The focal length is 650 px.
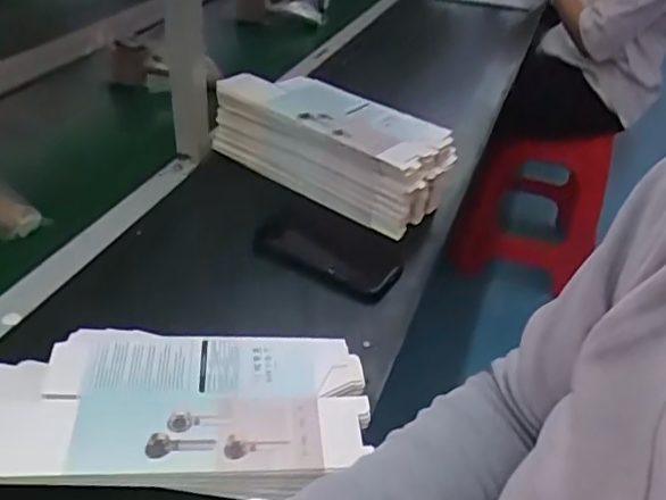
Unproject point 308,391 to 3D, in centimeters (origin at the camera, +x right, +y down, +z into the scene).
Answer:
(-1.8, 10.3, 47.5)

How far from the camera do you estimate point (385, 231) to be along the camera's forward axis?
2.328 feet

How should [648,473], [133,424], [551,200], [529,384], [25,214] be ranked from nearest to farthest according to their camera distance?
[648,473], [529,384], [133,424], [25,214], [551,200]

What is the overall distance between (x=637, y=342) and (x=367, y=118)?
0.53 meters

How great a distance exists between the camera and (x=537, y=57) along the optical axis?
1632 millimetres

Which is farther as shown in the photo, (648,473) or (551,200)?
(551,200)

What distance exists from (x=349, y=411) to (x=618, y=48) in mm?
1279

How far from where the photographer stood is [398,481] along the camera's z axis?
0.35 metres

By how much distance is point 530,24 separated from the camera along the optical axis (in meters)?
1.39

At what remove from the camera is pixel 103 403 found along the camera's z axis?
0.43 m

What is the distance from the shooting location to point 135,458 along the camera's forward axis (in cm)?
41.1

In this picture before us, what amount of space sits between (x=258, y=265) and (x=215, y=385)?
291 mm

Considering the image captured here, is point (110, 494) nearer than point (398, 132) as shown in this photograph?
Yes

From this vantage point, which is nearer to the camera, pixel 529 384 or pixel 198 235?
pixel 529 384

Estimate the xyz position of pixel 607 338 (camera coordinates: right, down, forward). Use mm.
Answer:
(113, 36, 267)

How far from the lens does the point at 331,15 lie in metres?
1.25

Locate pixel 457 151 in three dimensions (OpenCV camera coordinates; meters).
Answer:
(0.143, -0.113, 0.748)

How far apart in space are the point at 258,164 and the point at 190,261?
0.495ft

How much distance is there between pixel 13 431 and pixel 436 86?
881 millimetres

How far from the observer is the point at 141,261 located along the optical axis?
68.6cm

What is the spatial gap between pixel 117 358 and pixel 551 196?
5.956ft

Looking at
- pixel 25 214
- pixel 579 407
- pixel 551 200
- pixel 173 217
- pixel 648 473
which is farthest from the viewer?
pixel 551 200

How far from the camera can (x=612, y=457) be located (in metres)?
0.25
